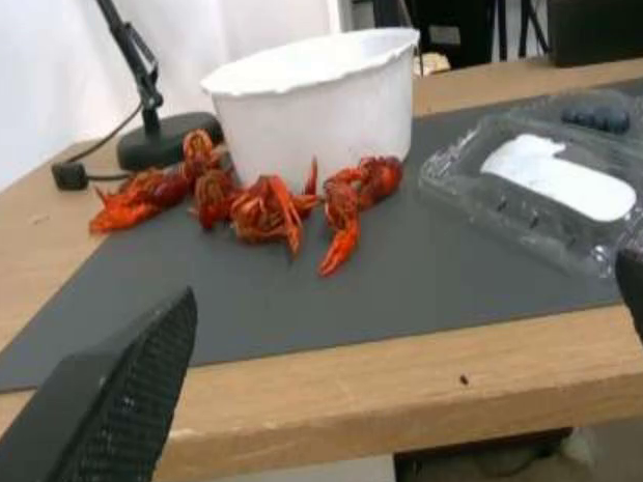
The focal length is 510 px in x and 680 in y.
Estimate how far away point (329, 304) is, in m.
0.336
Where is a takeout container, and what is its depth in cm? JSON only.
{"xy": [328, 97], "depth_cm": 43.2}
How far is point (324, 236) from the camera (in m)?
0.416
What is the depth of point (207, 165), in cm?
56.3
